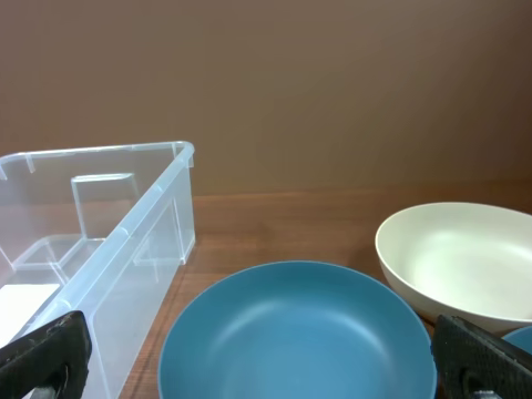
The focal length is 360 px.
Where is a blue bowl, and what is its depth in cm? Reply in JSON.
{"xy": [297, 331], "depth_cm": 33.7}
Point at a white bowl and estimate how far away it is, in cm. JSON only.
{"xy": [484, 265], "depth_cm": 40.4}
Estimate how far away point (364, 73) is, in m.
0.542
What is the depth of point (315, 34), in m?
0.519
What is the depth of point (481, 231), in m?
0.433
